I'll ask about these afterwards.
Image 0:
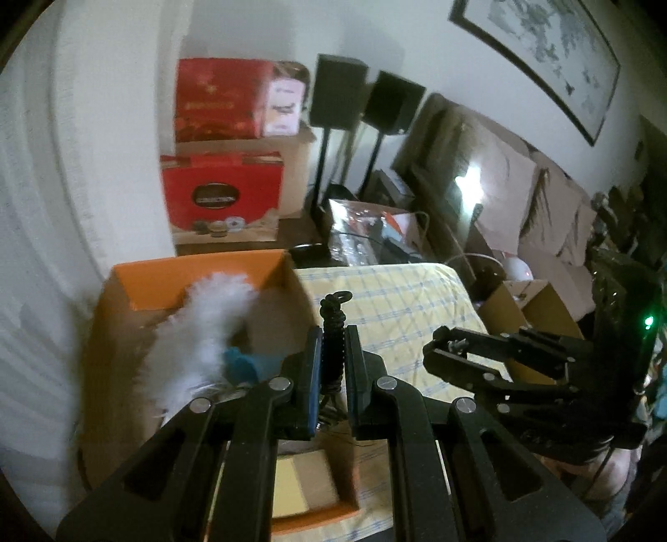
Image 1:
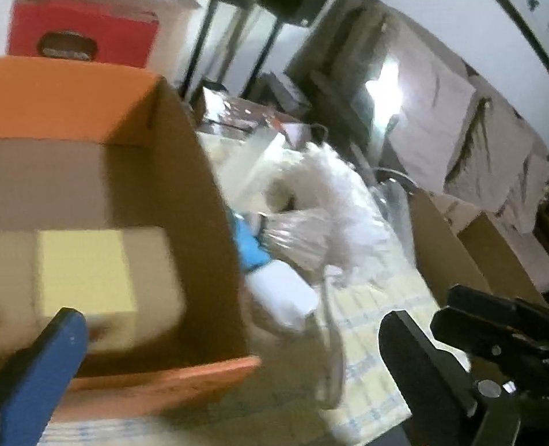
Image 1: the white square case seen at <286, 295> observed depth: 0.309 m
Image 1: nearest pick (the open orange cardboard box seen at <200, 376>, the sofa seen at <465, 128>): the open orange cardboard box
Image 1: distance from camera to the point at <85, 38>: 0.506 m
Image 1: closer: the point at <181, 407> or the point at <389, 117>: the point at <181, 407>
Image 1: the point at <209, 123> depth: 0.718 m
